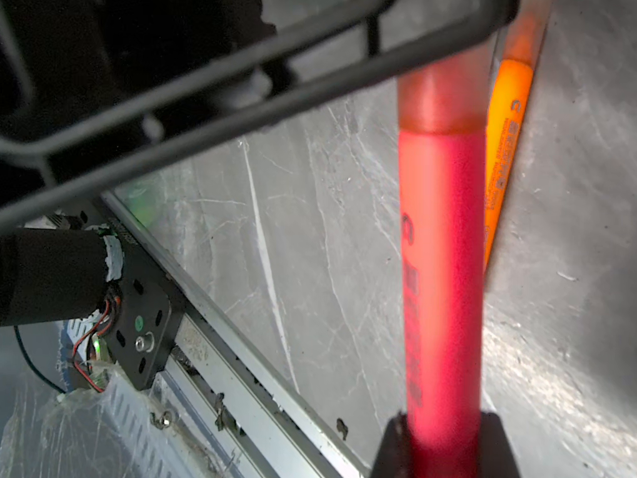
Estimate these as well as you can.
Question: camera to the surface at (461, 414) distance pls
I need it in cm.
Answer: ~7.6 cm

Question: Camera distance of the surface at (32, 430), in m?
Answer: ~0.483 m

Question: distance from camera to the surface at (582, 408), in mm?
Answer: ~146 mm

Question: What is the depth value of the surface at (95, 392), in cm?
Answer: ~40.7 cm

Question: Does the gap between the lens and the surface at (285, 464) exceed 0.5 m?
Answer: Nope

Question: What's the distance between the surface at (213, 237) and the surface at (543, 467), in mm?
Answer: ~241 mm

